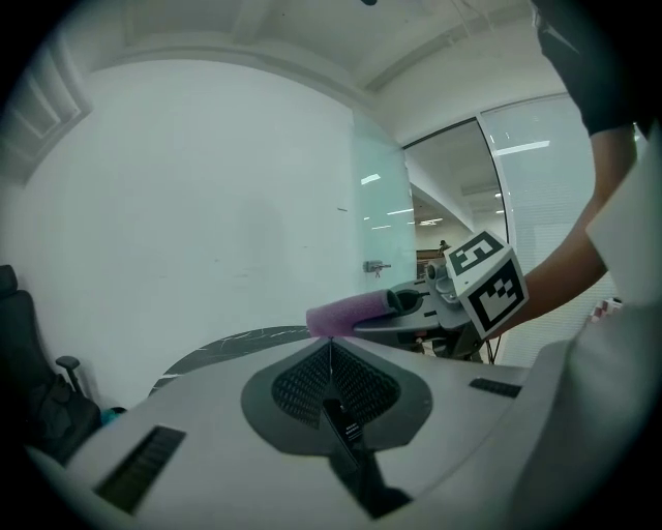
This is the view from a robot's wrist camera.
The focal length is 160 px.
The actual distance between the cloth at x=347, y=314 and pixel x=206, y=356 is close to sixty-two centimetres.
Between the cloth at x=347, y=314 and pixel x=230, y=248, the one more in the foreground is the cloth at x=347, y=314.
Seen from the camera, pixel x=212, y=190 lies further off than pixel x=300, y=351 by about fifty-two centimetres.
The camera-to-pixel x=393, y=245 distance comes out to one hundred thirty centimetres.
